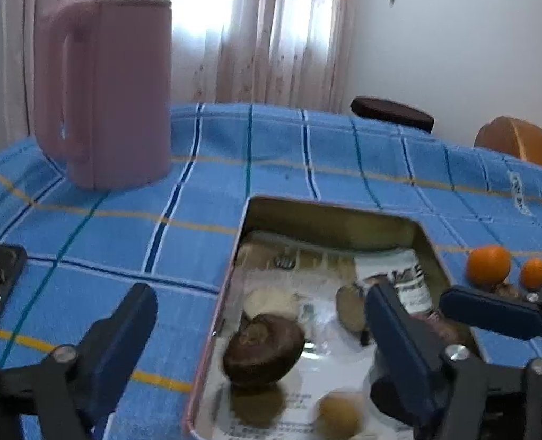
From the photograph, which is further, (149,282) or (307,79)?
(307,79)

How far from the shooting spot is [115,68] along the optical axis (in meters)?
0.268

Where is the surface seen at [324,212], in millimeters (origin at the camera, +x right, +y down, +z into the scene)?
(43, -6, 263)

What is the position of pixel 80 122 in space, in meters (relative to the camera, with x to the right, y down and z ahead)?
(-0.197, -0.099, 0.282)

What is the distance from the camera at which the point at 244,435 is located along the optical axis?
0.136 meters

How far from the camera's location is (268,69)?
1516mm

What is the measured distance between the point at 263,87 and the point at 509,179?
1317mm

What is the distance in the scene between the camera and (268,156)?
0.427 meters

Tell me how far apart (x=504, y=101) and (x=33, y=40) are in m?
2.778

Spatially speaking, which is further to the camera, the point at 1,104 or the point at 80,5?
the point at 1,104

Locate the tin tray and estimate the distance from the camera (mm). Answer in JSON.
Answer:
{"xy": [427, 249], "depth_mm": 234}

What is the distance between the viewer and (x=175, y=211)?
0.300 m

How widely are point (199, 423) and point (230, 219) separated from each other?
0.643 feet

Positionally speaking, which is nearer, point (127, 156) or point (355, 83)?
point (127, 156)

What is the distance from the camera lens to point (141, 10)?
0.825 feet

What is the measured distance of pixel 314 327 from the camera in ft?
0.678

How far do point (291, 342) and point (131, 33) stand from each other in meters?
0.304

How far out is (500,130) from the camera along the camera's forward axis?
1381 mm
